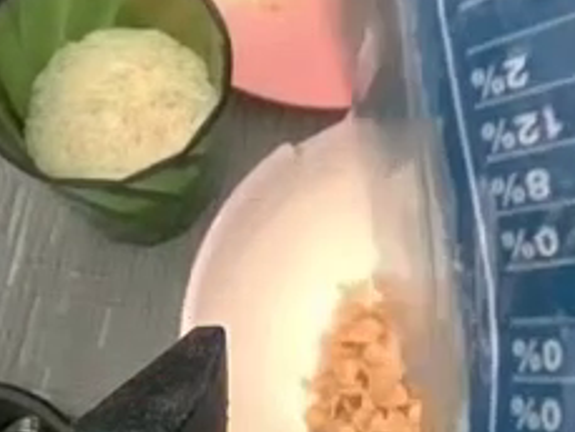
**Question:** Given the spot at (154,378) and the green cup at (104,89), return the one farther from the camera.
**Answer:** green cup at (104,89)

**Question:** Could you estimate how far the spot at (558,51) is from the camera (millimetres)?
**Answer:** 67

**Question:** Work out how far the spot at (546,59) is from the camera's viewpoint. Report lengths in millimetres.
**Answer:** 67

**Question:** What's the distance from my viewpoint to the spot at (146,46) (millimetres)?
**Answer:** 309

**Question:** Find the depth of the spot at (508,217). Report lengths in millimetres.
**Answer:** 69

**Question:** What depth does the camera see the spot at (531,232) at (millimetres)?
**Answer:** 68

